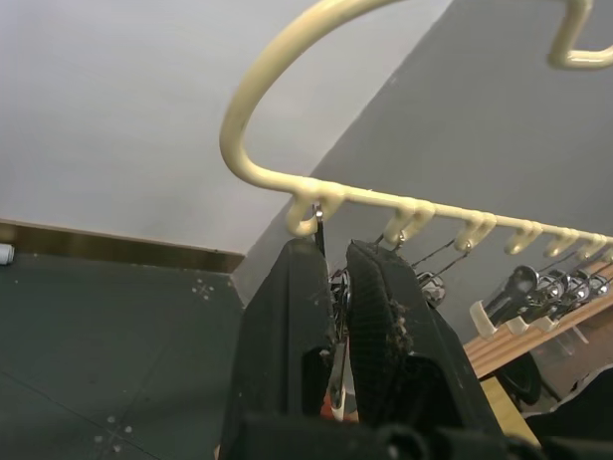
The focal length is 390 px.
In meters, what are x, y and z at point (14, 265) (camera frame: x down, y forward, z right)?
(0.086, 0.937, -0.714)

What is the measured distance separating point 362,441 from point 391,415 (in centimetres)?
1.8

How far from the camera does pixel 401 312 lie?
70mm

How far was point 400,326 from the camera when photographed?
0.07 meters

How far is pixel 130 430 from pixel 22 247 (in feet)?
1.67

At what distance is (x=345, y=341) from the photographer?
0.275 ft

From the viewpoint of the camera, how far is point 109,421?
0.82m

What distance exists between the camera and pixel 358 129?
38.34 inches

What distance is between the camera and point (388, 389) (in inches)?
2.56

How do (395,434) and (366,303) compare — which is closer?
(395,434)

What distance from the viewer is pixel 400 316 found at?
2.72 inches

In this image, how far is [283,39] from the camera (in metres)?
0.07

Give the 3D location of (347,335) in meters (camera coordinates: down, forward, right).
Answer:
(0.022, 0.084, 0.009)

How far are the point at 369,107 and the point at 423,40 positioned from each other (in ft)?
0.60

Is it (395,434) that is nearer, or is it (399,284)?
(395,434)

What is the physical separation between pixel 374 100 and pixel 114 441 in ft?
3.12

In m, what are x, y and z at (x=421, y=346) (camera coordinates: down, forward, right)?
(0.019, 0.064, 0.019)

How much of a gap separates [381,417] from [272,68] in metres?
0.07

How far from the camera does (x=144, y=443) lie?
827mm

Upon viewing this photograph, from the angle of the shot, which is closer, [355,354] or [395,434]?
[395,434]
